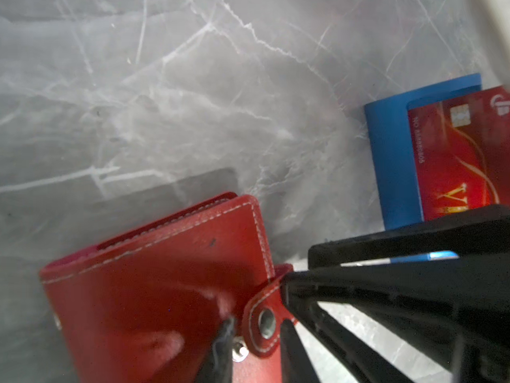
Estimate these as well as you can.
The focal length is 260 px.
**Does pointing the jaws straight at the blue tray seen at x=390, y=158 require an upward or a downward shift in the gripper camera image?**
up

**Does pointing the jaws straight at the red credit card seen at x=467, y=150 require an upward or a downward shift in the gripper camera image?**
up

**Teleop check — nudging the hand 190 millimetres forward, would it still be short of the red credit card seen at x=467, y=150? (yes/no)**
no

